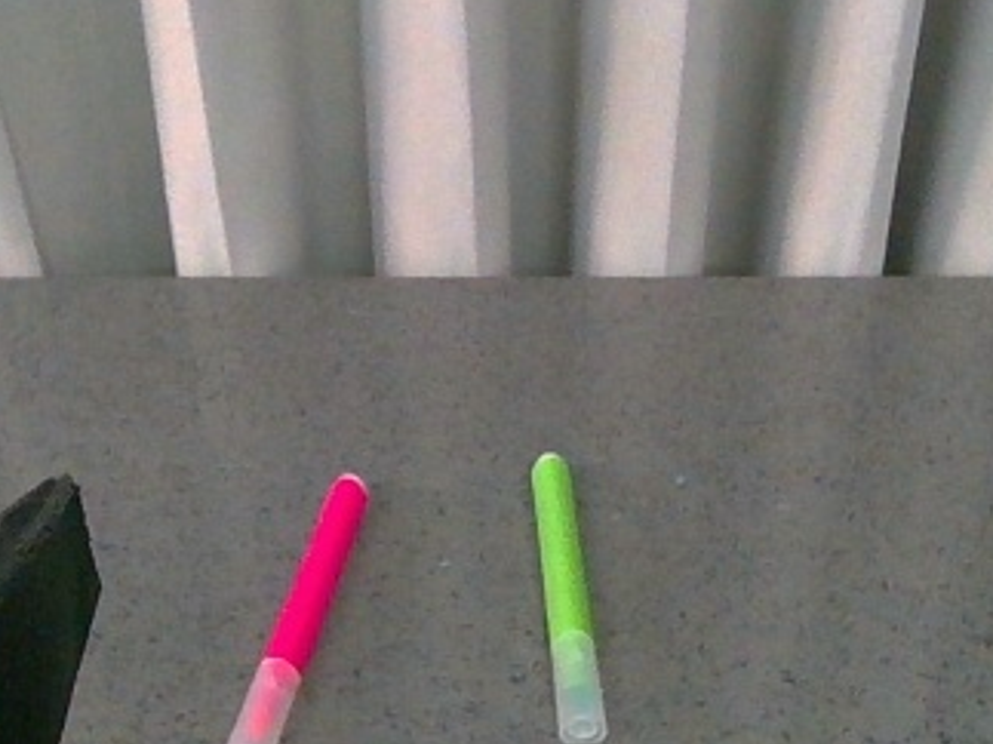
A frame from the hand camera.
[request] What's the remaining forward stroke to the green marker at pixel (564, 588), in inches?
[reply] 10
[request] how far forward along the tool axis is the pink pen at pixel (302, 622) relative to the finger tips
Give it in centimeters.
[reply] 23
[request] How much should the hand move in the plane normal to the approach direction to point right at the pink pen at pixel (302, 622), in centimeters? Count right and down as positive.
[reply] (-7, 26)
